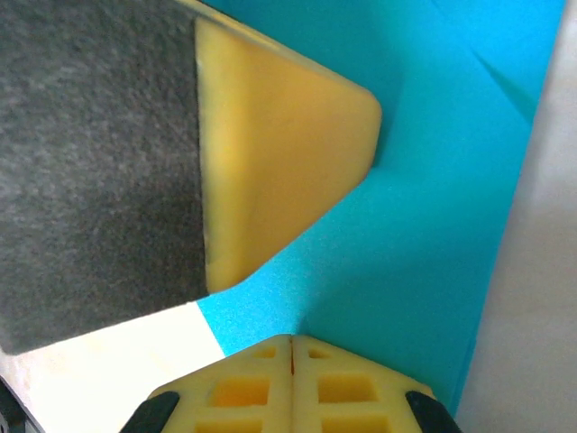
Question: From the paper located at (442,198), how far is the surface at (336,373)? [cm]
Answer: 4.0 cm.

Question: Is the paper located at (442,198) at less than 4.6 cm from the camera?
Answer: Nope.

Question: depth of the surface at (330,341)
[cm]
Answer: 8.5 cm.

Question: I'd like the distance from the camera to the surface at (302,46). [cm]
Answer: 7.6 cm.

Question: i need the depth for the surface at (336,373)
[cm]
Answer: 7.1 cm.

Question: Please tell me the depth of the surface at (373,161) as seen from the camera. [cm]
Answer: 7.1 cm.

